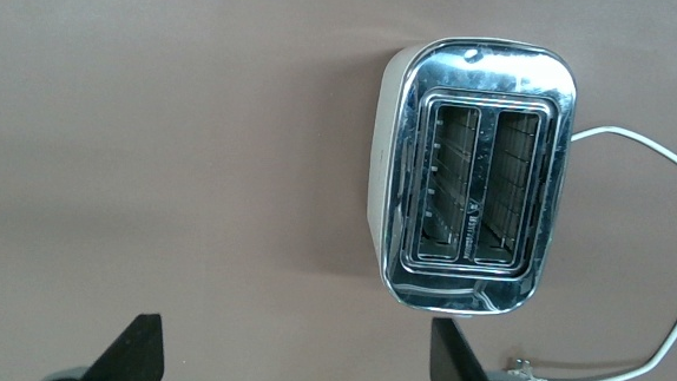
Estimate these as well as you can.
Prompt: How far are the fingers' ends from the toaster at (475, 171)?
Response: 266 mm

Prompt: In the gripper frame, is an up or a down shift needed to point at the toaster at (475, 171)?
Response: up

